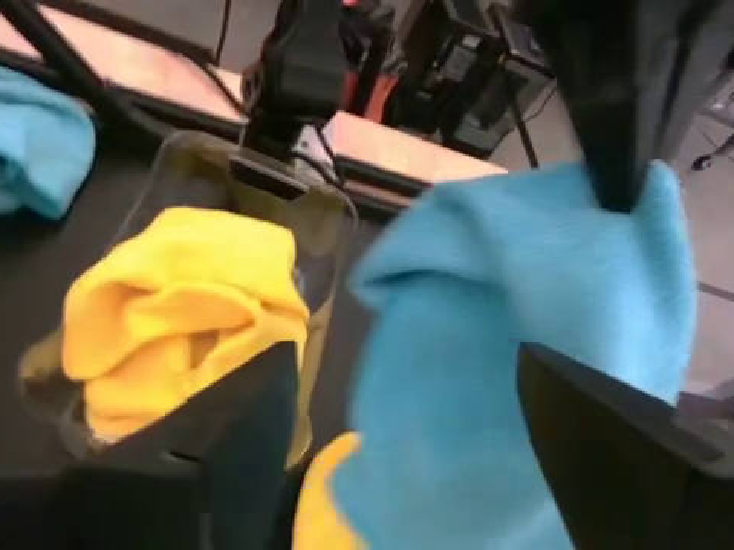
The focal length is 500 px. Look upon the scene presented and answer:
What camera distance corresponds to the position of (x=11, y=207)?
0.41 metres

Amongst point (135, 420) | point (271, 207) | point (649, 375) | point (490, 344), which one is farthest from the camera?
point (271, 207)

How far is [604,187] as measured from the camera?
0.502 ft

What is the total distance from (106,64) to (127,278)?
0.36 m

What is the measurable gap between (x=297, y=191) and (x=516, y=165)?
88.18 inches

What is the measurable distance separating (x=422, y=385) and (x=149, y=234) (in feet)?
0.82

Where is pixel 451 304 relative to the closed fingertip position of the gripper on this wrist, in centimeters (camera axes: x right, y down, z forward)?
(1.7, -1.0, 5.0)

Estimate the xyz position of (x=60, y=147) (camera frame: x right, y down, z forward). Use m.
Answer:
(-0.265, -0.111, 0.423)

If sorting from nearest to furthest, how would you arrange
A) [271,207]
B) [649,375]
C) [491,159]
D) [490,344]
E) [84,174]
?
[649,375] < [490,344] < [84,174] < [271,207] < [491,159]

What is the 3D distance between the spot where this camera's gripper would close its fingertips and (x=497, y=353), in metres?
0.05

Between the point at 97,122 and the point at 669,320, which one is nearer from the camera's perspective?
the point at 669,320

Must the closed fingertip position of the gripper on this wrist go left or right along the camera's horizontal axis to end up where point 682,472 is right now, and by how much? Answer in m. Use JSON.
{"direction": "right", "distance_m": 0.028}

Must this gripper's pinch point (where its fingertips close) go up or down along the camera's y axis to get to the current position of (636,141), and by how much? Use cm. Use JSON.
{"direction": "up", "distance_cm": 5.9}

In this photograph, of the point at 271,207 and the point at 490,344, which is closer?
the point at 490,344

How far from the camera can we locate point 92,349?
0.31m

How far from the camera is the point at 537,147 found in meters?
2.76

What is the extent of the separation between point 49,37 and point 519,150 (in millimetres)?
2523

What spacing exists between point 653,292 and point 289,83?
0.37 meters

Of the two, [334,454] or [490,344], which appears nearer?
[490,344]

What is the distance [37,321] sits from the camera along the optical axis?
376mm

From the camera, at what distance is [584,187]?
159mm

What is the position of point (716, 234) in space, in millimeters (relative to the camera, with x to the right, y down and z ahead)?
(2179, -253, 3068)

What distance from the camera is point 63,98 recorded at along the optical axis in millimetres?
440

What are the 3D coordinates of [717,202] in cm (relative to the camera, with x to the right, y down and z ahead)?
(238.7, -49.5, 334.6)

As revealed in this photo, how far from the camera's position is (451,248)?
0.16m

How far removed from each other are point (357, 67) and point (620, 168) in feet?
5.36

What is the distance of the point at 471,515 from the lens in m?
0.14
